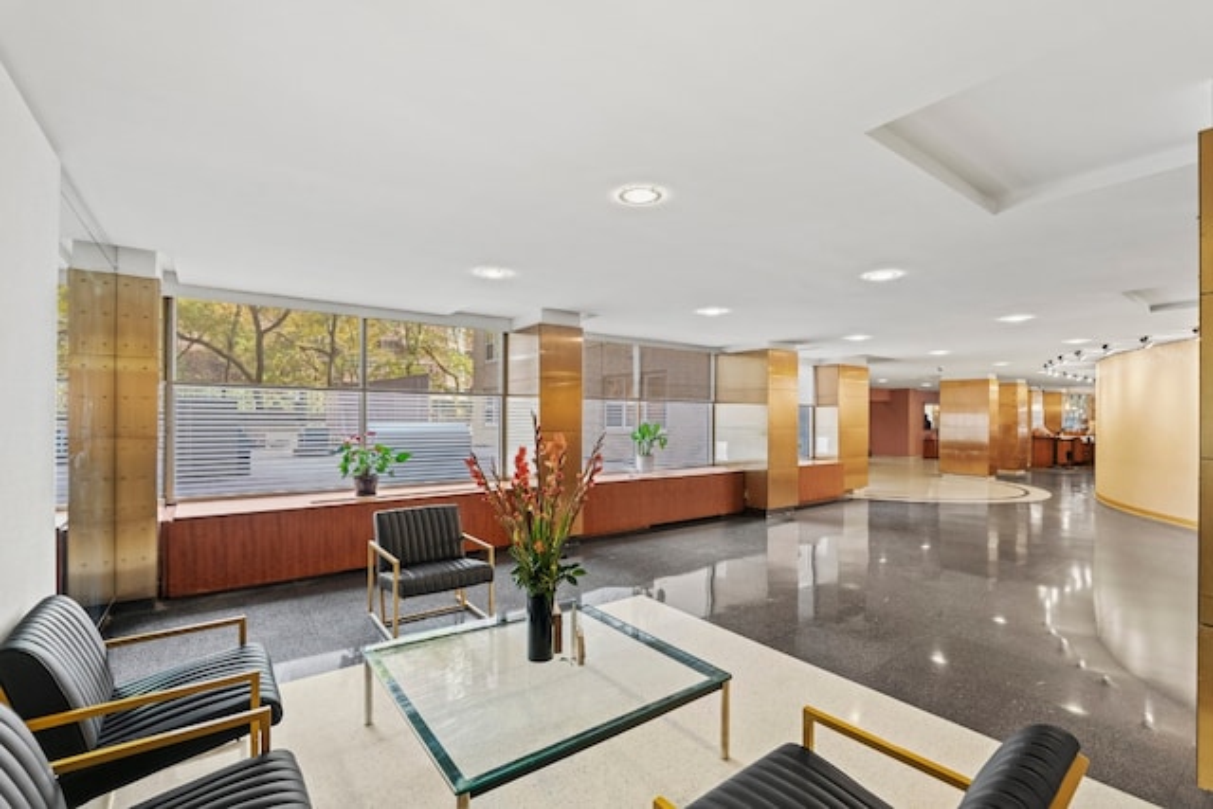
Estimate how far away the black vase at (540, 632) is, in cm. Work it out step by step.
Endpoints: (539, 592), (540, 662)
Physical span ≈ 34.8 cm
Span in the image = √((540 - 539)² + (662 - 592)²) = 70 px
Focal length ≈ 560 px
Distance = focal length × physical span / span in the image = 560 × 34.8 / 70 = 278.4 cm
